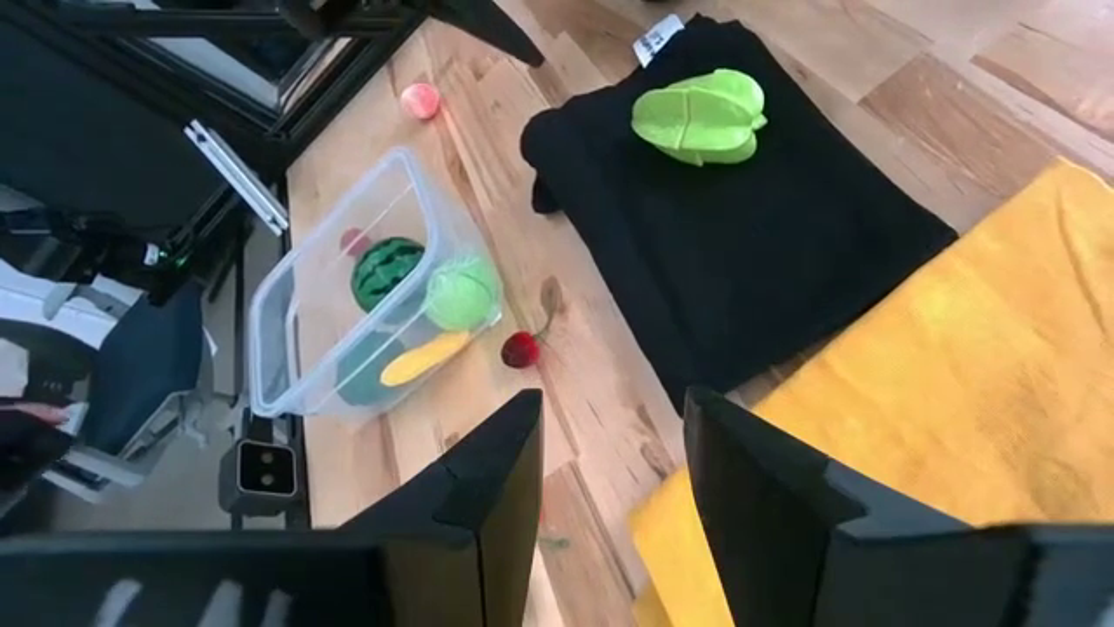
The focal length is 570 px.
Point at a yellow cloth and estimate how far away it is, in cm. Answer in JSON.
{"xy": [952, 397], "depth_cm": 21.0}
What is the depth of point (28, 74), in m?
0.542
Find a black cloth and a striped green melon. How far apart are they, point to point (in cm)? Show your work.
Black cloth: at (752, 251), depth ≈ 27.9 cm
Striped green melon: at (389, 262), depth ≈ 37.4 cm
Difference across the image ≈ 21.0 cm
Depth difference = 37.4 - 27.9 = 9.5 cm
Total distance = √(difference across the image² + depth difference²) = √(21.0² + 9.5²) = 23.0 cm
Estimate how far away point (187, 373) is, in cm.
151.3
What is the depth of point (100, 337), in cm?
178.6
